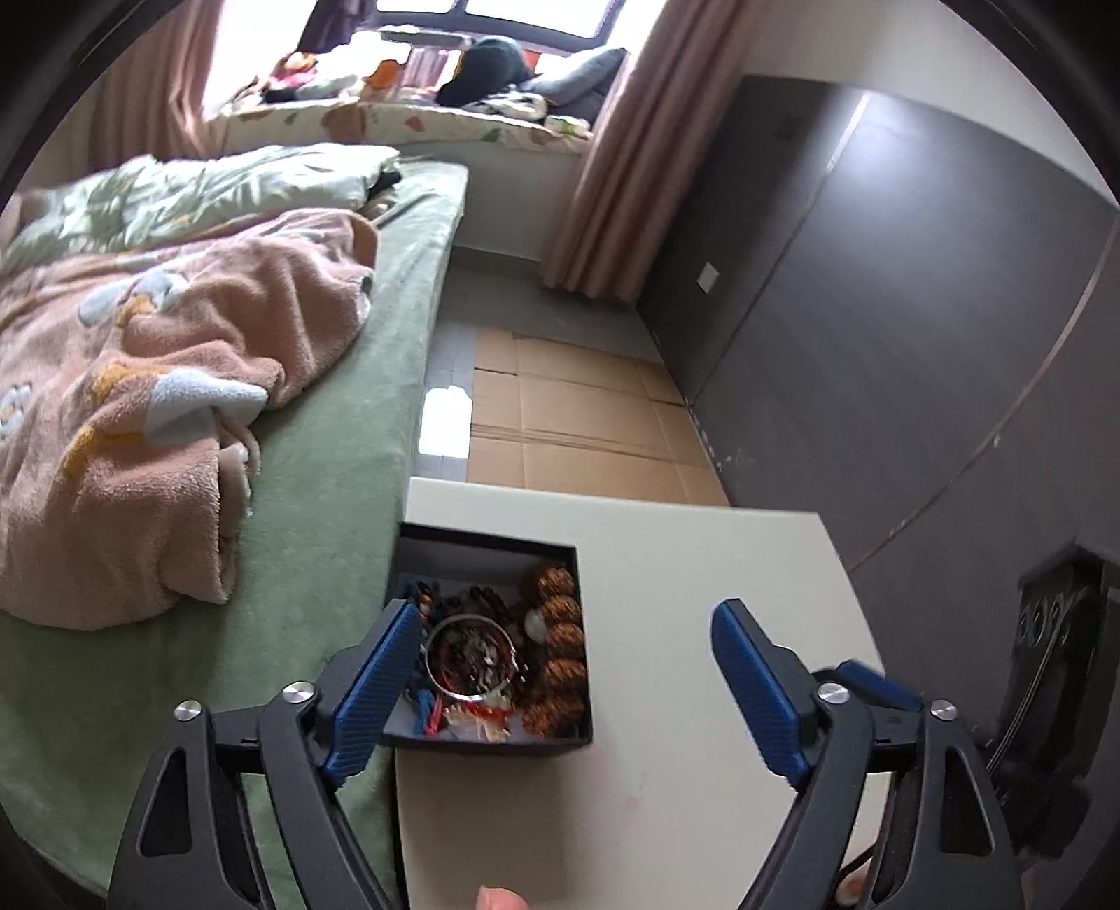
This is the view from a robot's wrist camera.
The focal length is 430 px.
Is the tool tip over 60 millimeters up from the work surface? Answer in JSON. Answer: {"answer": true}
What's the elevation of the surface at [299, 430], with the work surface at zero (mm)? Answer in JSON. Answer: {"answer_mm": 0}
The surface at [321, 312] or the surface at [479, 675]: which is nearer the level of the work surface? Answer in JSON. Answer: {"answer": "surface at [479, 675]"}
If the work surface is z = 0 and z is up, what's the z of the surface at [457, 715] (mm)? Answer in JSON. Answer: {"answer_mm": 18}
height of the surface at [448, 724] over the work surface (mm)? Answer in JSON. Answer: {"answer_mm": 19}
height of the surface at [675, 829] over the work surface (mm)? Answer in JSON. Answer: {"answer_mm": 0}
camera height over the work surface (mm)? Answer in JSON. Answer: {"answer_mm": 261}
